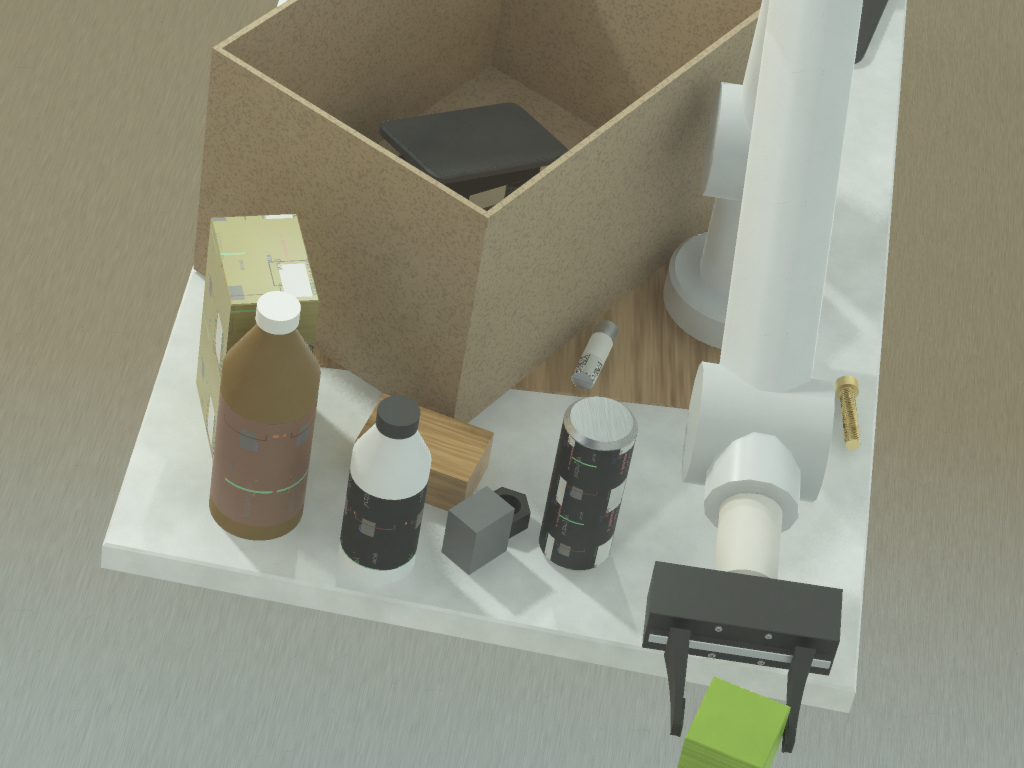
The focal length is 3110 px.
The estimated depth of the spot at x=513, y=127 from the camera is 2.52 metres.
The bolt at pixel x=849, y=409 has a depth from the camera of 2.41 metres.
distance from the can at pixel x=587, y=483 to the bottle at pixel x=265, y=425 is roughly 0.23 metres
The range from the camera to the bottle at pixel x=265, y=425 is 2.17 metres.
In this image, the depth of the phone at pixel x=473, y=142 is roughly 2.48 metres.
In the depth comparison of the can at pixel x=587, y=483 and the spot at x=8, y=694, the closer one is the can at pixel x=587, y=483.
